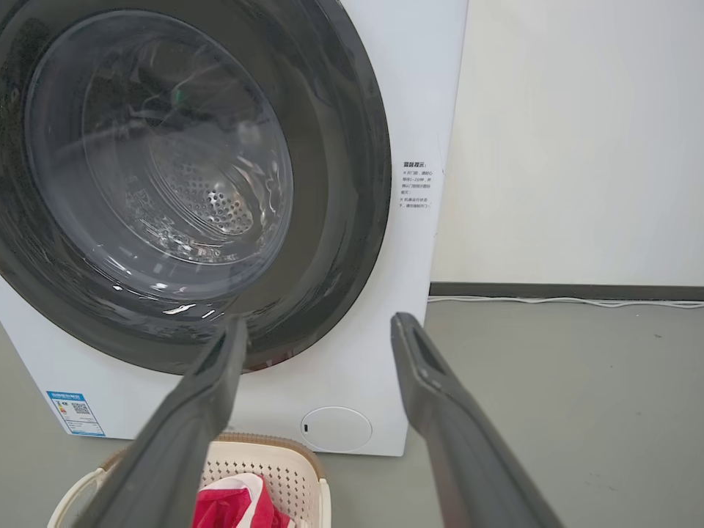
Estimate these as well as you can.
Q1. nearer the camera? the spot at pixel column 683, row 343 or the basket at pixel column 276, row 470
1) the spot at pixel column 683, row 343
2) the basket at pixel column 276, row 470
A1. 2) the basket at pixel column 276, row 470

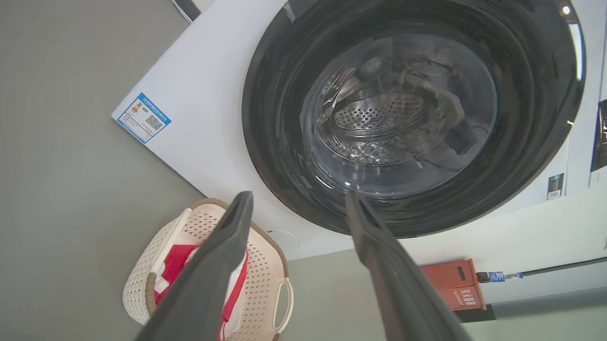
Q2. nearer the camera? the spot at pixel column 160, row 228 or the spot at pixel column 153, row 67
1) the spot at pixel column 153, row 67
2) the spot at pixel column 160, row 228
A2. 1) the spot at pixel column 153, row 67

